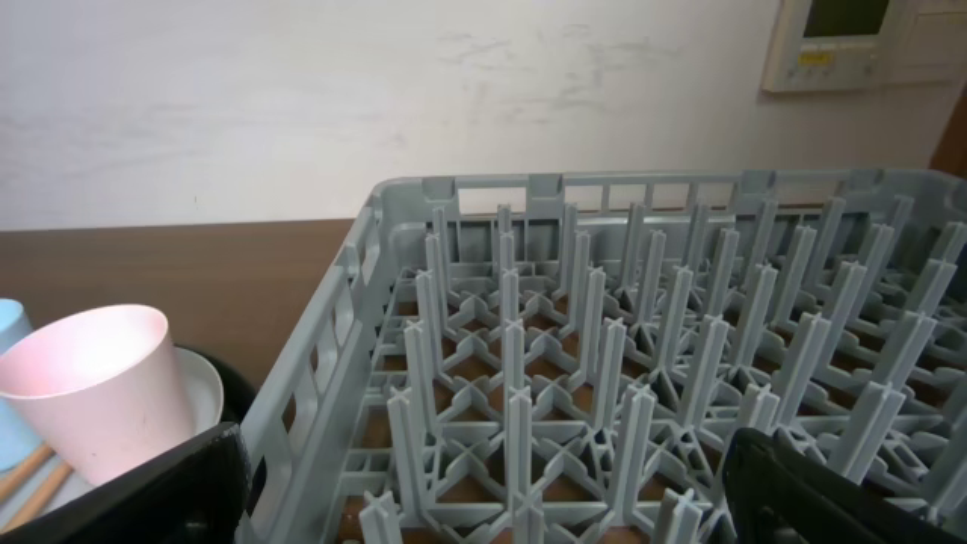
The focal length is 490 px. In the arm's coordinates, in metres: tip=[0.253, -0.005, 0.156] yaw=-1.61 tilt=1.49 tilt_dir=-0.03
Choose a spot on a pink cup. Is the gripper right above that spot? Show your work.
Pink cup: at (92, 386)
Spot straight below the gripper: below the image
Error right in the image ≈ -0.189 m
Error up in the image ≈ 0.108 m
Image right, in the arm's axes = (cos(yaw), sin(yaw)) = (cos(-1.61), sin(-1.61)) = (-0.039, -0.999)
Image up, in the arm's axes = (-sin(yaw), cos(yaw)) = (0.999, -0.039)
Move = error right · image right + error up · image up = -0.189 · (-0.039, -0.999) + 0.108 · (0.999, -0.039) = (0.115, 0.185) m
Goal = tip + move = (0.253, -0.005) + (0.115, 0.185) = (0.368, 0.180) m
Distance to move = √(0.115² + 0.185²) = 0.218 m
Lined up (within 0.02 m)? 0.218 ≥ 0.02, so no
